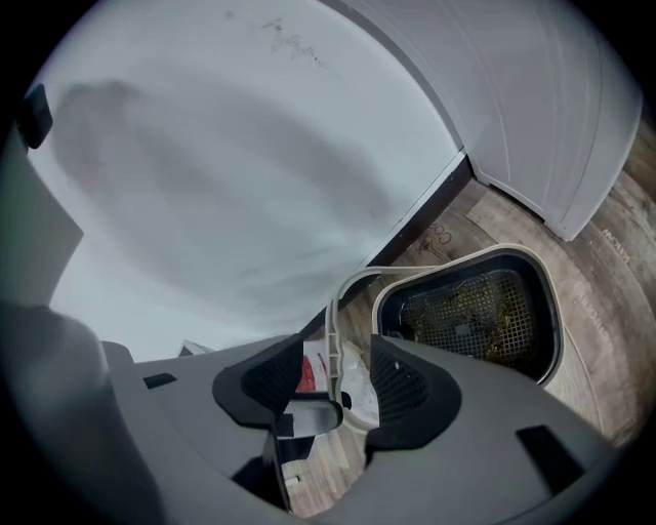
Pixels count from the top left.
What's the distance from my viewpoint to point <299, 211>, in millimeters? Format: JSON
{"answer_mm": 275}

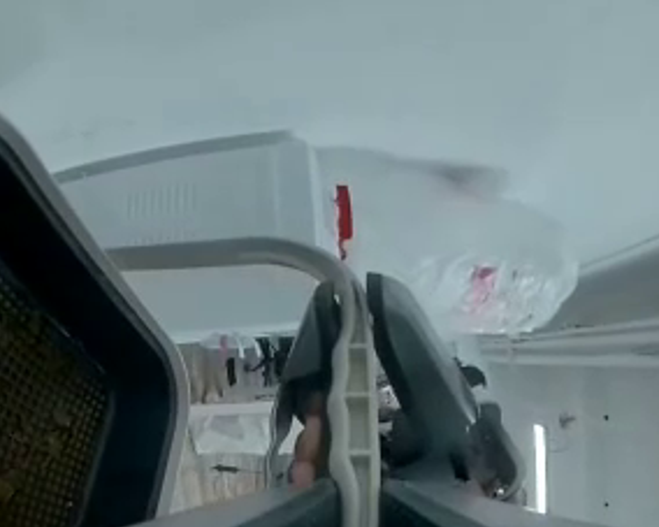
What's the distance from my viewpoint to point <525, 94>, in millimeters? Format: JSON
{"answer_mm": 427}

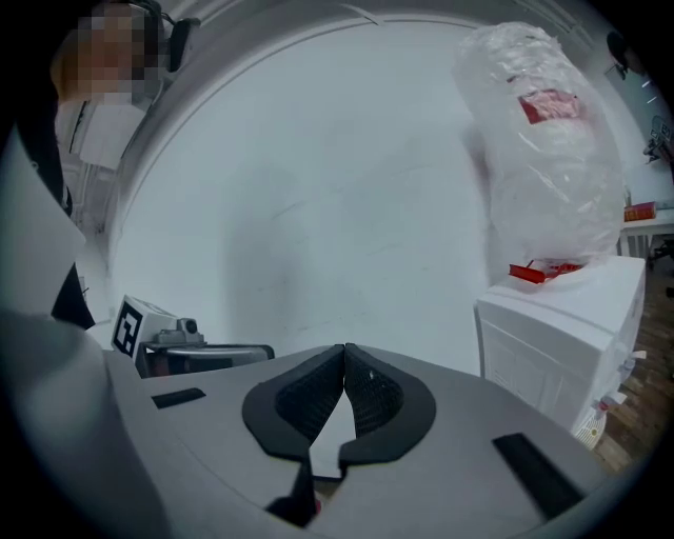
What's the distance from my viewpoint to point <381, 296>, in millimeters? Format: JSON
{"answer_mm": 340}

